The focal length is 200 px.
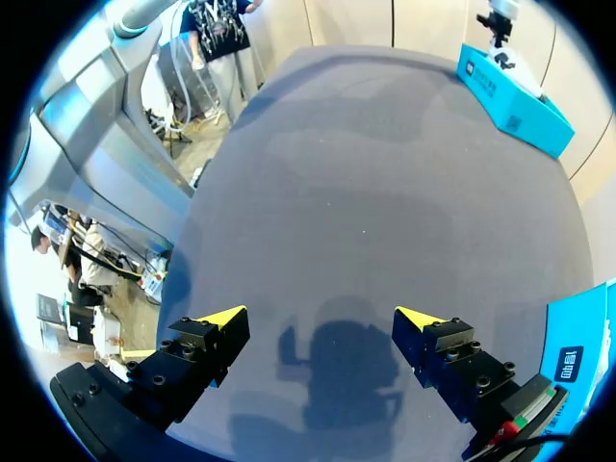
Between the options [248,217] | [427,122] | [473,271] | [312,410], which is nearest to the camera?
[312,410]

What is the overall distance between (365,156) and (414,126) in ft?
0.448

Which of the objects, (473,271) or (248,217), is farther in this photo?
(248,217)

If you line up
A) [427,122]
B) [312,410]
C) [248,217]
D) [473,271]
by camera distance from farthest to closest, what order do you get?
[427,122], [248,217], [473,271], [312,410]

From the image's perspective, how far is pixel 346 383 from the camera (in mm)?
183

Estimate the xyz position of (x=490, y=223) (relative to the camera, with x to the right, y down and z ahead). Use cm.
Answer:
(25.4, -1.9, 22.6)

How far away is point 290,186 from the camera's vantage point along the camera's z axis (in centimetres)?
29.2

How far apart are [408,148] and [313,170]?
0.164 m

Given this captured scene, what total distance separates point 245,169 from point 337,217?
7.31 inches

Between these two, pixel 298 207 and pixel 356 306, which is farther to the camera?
pixel 298 207

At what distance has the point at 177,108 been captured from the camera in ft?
6.276

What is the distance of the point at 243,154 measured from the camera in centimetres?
33.9

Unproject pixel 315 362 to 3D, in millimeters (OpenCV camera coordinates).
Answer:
(-7, 142, 198)

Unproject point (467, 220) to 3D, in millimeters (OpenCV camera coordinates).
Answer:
(207, -22, 234)

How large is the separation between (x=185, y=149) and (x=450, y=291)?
2.431 meters

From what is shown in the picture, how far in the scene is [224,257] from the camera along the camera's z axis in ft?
0.860

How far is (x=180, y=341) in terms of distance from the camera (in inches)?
2.46

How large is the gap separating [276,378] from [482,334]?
10.35 inches

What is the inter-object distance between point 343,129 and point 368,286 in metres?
0.272

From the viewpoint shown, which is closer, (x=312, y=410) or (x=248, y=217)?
(x=312, y=410)

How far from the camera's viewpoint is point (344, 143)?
1.026ft

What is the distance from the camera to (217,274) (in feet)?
0.832

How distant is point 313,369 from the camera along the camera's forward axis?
19.5cm
